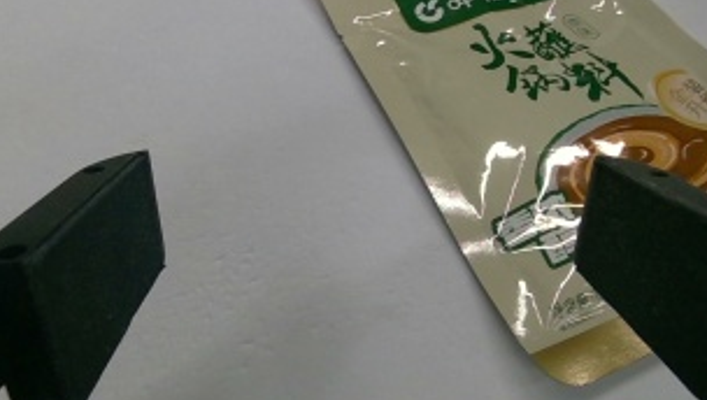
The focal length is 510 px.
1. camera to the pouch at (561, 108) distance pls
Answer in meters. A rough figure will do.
Roughly 0.17 meters.
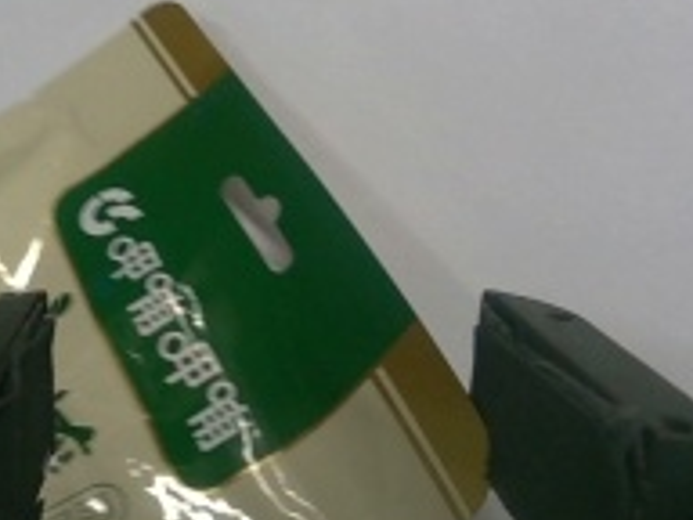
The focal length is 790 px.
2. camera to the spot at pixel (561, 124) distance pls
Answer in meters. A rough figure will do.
Roughly 0.16 meters.
